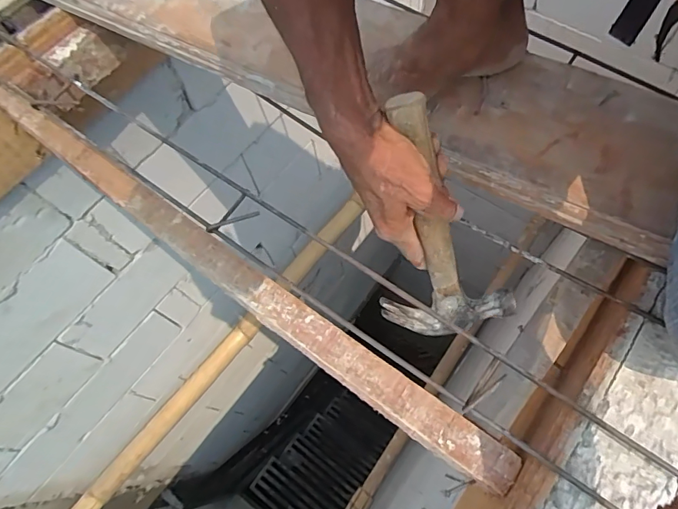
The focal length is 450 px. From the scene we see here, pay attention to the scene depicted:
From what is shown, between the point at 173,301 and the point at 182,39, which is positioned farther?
the point at 173,301

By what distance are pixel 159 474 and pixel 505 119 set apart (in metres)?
2.096

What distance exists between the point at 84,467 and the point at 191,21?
1.395m

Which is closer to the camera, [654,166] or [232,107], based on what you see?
[654,166]

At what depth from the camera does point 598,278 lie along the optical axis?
0.452 metres

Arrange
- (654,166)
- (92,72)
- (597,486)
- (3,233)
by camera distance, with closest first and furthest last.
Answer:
(597,486) < (654,166) < (92,72) < (3,233)

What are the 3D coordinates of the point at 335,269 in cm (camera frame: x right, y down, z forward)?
(-1.2, 8.4, 255.7)

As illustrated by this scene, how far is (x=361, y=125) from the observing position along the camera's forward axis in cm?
32.6

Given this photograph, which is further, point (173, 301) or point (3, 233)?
point (173, 301)

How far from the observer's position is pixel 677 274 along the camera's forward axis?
328mm

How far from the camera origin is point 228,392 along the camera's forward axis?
2.153m

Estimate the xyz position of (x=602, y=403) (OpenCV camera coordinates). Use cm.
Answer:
(22.3, 12.6, 37.1)

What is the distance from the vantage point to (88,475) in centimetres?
146.6

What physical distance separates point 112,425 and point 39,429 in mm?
284

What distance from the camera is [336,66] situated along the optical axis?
318 millimetres

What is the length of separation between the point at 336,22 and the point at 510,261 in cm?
145.6

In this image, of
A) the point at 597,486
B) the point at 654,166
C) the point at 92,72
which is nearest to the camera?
the point at 597,486

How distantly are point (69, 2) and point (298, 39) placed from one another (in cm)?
49.4

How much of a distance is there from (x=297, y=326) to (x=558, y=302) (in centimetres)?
26.3

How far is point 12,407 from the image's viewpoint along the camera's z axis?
1.049 metres

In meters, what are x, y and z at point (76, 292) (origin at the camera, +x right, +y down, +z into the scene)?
(-0.557, 0.081, 1.003)

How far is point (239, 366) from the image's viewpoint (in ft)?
6.900

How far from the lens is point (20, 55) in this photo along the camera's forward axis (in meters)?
0.639
